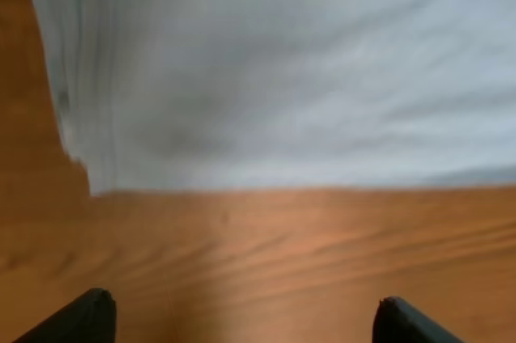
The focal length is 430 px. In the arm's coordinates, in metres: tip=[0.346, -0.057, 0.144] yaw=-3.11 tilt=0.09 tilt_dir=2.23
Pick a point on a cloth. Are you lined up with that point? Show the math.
Cloth: at (282, 55)
Spot straight below the gripper: (230, 79)
Error right in the picture ≈ 0.026 m
Error up in the picture ≈ 0.012 m
Picture right, in the arm's axes = (cos(yaw), sin(yaw)) = (cos(-3.11), sin(-3.11)) = (-1.000, -0.032)
Picture up, in the arm's axes = (-sin(yaw), cos(yaw)) = (0.032, -1.000)
Move = error right · picture right + error up · picture up = 0.026 · (-1.000, -0.032) + 0.012 · (0.032, -1.000) = (-0.026, -0.013) m
Target = tip + move = (0.346, -0.057) + (-0.026, -0.013) = (0.320, -0.070) m
Distance to move = √((-0.026)² + (-0.013)²) = 0.029 m
Lined up (within 0.02 m)? 0.029 ≥ 0.02, so no
